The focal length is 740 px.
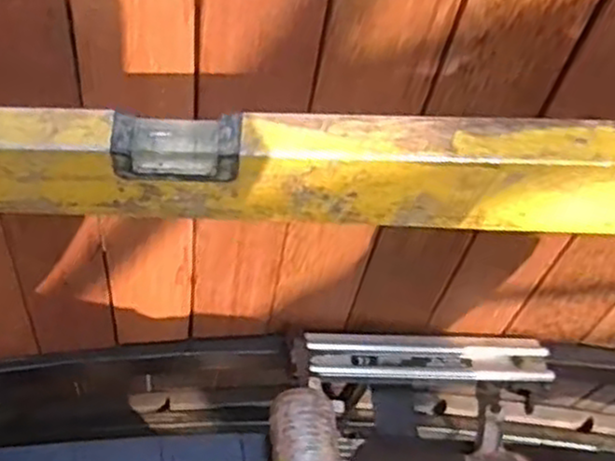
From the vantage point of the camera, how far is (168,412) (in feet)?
2.605

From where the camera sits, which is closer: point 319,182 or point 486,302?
point 319,182

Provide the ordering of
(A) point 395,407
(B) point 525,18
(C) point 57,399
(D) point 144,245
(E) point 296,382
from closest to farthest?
(B) point 525,18, (D) point 144,245, (E) point 296,382, (A) point 395,407, (C) point 57,399

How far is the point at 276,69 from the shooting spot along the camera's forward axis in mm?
437

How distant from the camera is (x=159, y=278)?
0.562 meters

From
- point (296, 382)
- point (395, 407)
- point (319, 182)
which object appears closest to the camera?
point (319, 182)

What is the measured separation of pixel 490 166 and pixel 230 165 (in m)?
0.094

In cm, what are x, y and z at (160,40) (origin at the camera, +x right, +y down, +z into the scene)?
(-8.1, -10.2, 40.6)

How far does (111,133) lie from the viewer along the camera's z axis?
0.918 ft

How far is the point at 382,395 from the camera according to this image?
64.3 centimetres

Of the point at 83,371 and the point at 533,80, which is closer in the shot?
the point at 533,80

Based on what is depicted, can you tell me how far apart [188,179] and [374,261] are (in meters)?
0.302

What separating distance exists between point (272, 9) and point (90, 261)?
22.8 cm

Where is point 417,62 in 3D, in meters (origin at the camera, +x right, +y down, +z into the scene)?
(0.056, -0.090, 0.447)

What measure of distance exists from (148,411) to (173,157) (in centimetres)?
55.8

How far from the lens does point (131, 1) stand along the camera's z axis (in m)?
0.385

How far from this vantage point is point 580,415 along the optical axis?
2.866 feet

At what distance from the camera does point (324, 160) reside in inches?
11.42

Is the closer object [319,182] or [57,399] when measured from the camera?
[319,182]

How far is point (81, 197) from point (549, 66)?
11.06 inches

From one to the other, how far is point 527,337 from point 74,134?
496mm

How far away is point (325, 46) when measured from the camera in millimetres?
429

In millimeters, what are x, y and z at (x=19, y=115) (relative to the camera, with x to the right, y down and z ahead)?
(-112, -46, 279)
